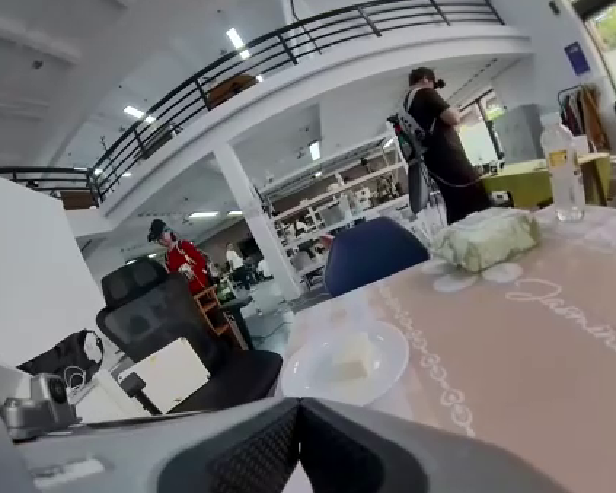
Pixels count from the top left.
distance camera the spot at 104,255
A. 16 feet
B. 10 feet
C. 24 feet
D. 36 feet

B.

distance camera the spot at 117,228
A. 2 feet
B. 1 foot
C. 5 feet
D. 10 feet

D.

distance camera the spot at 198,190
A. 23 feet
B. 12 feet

B.

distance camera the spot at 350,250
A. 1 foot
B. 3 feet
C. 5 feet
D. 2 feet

B.

